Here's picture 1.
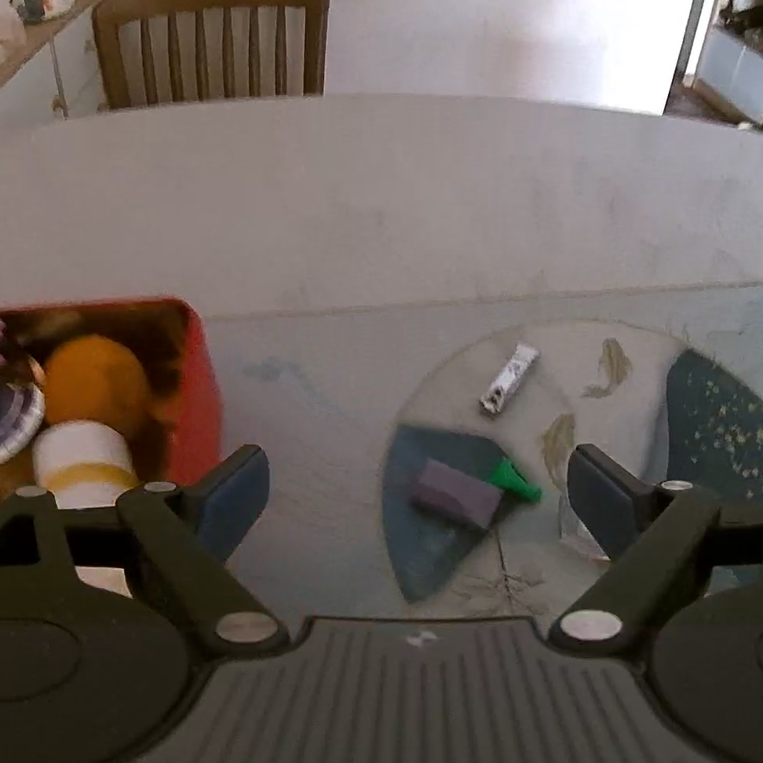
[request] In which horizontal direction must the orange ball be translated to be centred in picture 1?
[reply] right
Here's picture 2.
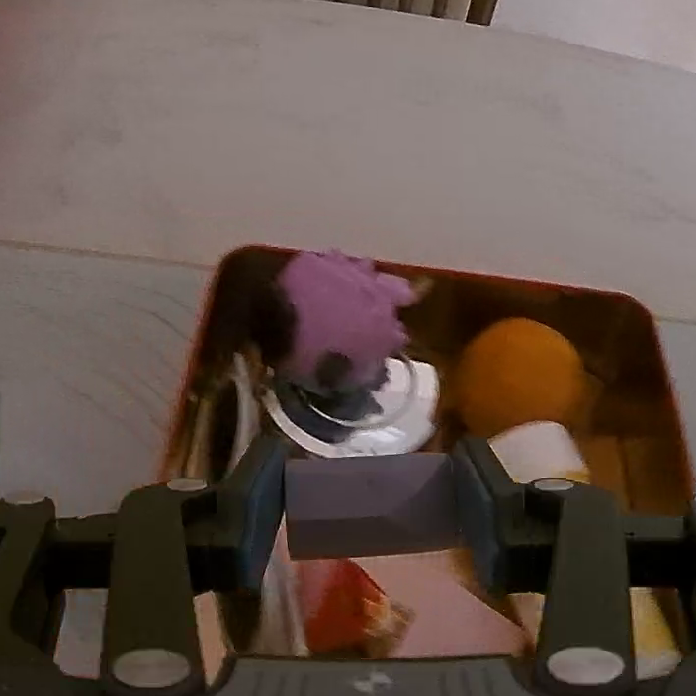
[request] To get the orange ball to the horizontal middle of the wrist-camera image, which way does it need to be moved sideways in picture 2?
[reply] left
